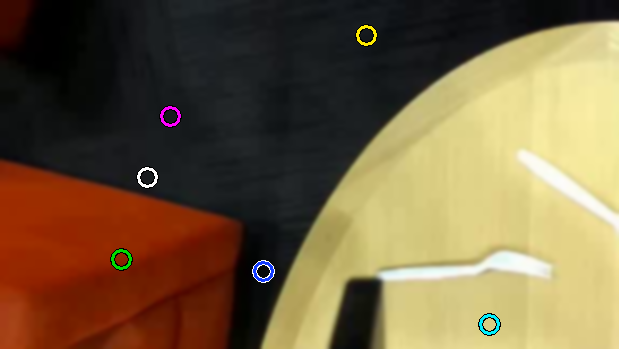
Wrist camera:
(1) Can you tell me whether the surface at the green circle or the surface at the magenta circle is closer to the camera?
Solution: The surface at the green circle is closer.
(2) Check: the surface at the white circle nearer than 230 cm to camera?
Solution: Yep
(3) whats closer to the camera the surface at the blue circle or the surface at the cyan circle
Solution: I'd say the surface at the cyan circle.
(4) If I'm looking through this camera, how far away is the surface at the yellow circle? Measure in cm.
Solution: 126 cm.
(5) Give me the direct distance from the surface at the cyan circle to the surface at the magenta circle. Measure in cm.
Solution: I'd say 82 cm.
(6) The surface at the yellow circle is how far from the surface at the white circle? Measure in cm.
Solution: I'd say 45 cm.
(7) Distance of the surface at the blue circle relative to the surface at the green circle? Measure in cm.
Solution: Roughly 44 cm.
